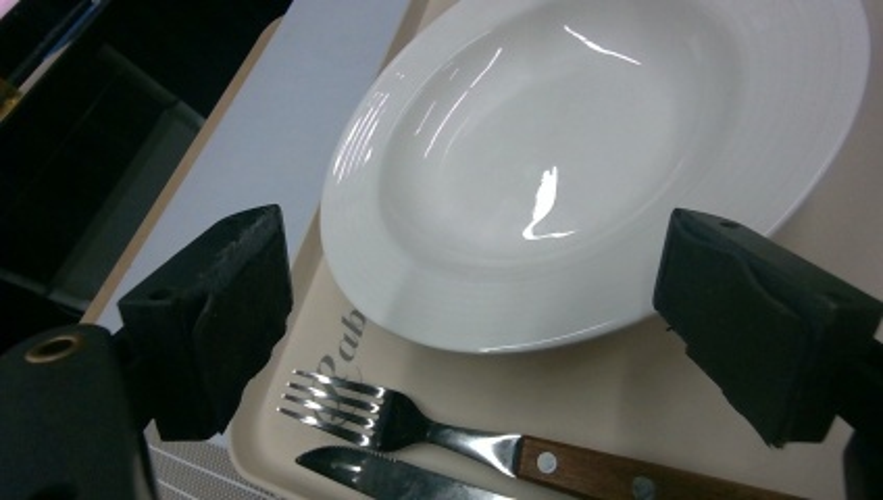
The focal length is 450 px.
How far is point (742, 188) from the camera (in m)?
0.13
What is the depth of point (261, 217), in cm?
9.3
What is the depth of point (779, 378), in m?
0.07
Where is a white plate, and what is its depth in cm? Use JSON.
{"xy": [563, 119], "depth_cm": 21.7}
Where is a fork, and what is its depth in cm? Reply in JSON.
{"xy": [363, 411], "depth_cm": 19.1}
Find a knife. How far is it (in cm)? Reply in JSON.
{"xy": [382, 476], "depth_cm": 17.0}
